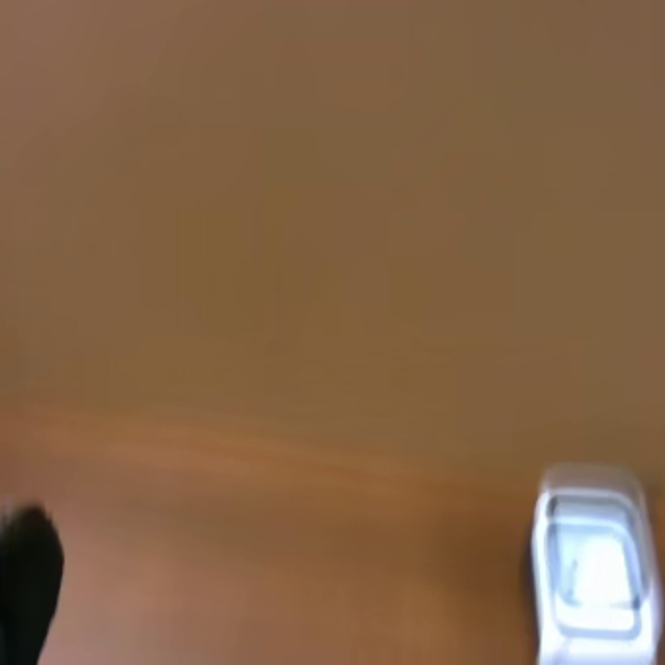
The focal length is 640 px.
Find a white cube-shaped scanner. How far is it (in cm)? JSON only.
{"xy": [595, 568], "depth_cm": 49.0}
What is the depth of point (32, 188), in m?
0.512
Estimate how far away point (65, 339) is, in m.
0.612
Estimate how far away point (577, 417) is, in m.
0.589
